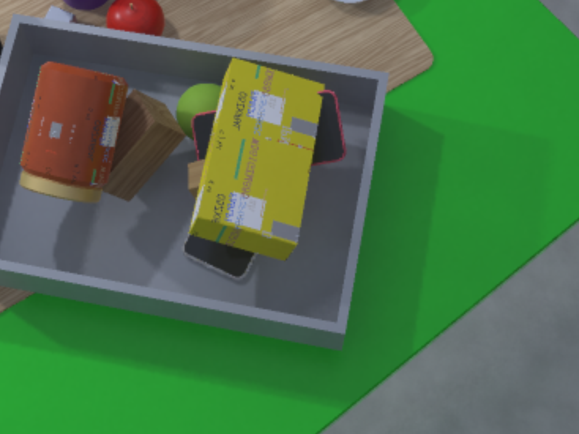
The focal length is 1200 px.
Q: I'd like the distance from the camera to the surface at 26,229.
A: 119.6 cm
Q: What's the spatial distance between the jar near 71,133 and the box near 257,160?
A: 17.1 cm
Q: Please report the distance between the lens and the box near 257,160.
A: 109.5 cm
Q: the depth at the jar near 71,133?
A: 107.8 cm
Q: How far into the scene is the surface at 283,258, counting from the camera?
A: 109.3 cm
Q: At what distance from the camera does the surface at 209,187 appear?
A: 106.8 cm
